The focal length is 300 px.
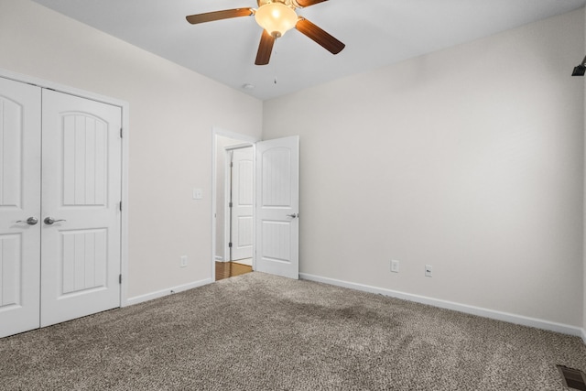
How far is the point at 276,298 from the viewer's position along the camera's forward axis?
3404mm

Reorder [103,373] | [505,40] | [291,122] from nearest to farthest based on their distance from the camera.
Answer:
[103,373] < [505,40] < [291,122]

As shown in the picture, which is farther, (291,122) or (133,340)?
(291,122)

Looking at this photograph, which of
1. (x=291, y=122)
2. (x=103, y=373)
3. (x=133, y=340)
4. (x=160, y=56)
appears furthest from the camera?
(x=291, y=122)

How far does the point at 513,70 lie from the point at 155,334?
12.8 feet

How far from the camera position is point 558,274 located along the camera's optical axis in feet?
8.51

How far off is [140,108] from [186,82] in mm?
705

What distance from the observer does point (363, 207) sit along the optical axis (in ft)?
12.2

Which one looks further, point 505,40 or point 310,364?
point 505,40

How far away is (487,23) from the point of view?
8.89ft

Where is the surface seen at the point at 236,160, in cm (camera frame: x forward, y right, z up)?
(545, -101, 63)

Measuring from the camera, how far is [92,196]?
2.87m

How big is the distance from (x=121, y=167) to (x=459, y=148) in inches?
135

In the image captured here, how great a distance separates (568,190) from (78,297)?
4.40 meters

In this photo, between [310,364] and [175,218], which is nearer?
[310,364]

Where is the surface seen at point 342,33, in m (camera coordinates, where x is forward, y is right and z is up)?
(2.87, 0.47, 1.53)

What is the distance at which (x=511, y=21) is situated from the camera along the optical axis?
269 cm

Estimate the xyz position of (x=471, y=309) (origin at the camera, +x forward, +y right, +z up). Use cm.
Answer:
(298, 175, -111)

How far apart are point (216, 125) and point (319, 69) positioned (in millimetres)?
1518

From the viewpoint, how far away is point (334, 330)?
2570mm

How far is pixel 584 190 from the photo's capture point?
96.9 inches

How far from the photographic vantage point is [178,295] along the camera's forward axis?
346cm

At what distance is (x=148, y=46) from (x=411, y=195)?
10.6ft
